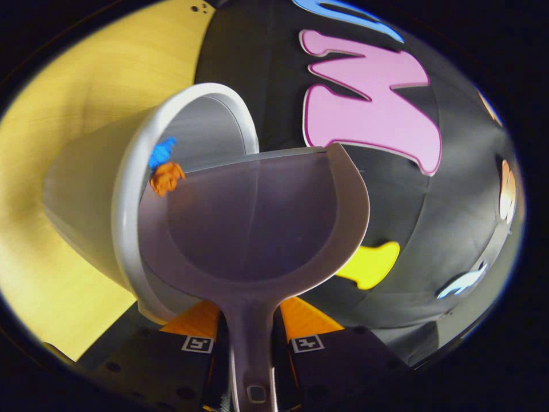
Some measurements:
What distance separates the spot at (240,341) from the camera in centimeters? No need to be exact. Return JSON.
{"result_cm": 7}
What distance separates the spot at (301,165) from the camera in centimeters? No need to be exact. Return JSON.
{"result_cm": 17}
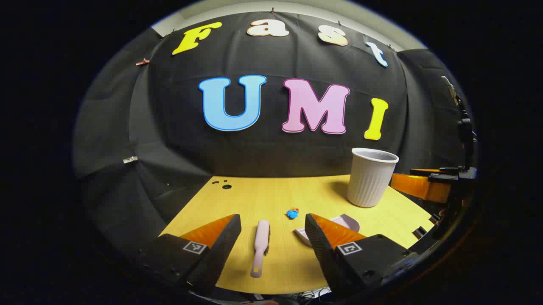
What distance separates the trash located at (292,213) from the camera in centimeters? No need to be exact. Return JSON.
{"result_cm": 44}
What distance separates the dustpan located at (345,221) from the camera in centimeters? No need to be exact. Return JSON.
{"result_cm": 38}
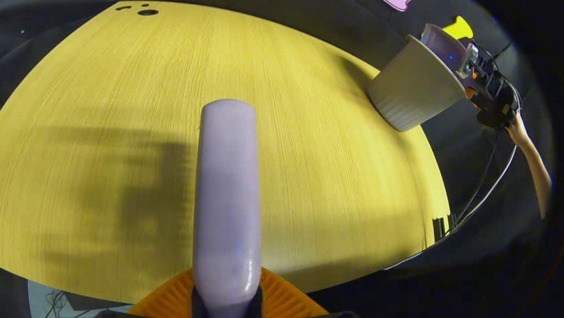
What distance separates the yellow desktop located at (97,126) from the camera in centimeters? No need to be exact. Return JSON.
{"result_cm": 17}
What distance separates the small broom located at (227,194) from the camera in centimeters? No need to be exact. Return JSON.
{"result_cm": 10}
